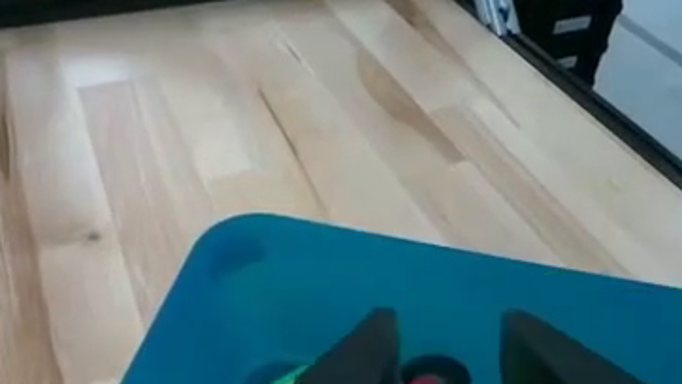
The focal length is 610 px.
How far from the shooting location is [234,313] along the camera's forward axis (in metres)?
0.21

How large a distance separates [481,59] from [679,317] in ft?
0.88

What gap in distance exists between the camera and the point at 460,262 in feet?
0.62

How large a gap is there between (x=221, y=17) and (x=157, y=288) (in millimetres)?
242

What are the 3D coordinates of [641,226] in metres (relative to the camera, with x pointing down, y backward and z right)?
(0.018, -0.296, 0.152)

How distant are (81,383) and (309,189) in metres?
0.13

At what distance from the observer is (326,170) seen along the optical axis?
0.32m

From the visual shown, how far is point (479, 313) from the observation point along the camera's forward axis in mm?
198

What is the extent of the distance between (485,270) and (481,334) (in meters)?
0.03

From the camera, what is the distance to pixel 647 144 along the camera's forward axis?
346 millimetres

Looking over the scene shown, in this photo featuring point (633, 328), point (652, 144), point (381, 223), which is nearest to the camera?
point (633, 328)

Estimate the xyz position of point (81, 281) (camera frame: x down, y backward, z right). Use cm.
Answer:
(3.8, -26.1, -10.7)

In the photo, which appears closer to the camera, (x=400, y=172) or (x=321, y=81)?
(x=400, y=172)

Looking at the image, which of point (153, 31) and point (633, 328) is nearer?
point (633, 328)

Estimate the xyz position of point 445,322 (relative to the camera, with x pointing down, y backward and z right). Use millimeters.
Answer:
(45, -204, 36)

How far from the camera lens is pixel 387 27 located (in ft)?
1.45

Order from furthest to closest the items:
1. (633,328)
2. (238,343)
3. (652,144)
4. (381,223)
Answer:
(652,144), (381,223), (238,343), (633,328)

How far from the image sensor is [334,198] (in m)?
0.30

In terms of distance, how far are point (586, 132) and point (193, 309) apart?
0.26 m

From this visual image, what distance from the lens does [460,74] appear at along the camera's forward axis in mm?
399

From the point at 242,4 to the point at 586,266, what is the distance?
0.31 metres

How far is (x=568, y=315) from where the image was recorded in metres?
0.19

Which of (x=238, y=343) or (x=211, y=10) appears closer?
(x=238, y=343)
